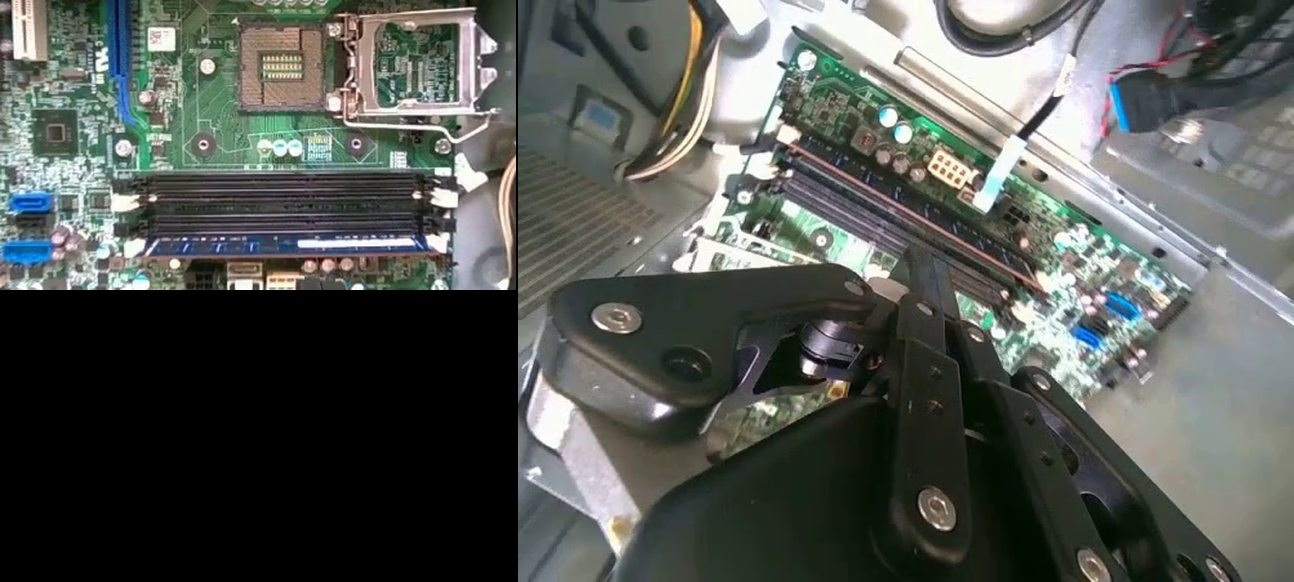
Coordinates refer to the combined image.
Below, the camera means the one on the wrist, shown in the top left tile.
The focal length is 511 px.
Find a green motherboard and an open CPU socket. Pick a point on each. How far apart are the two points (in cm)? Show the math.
Green motherboard: pixel (195, 108), depth: about 24.8 cm
Open CPU socket: pixel (281, 68), depth: about 24.7 cm
Gap across the image: about 4.7 cm
Depth gap = 24.8 - 24.7 = 0.1 cm
Distance = sqrt(gap across the image^2 + depth gap^2) = sqrt(4.7^2 + 0.1^2) = 4.7 cm
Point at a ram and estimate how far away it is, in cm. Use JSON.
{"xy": [284, 244], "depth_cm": 23.7}
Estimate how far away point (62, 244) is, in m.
0.245
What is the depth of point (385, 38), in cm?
24.8
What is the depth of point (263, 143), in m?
0.250
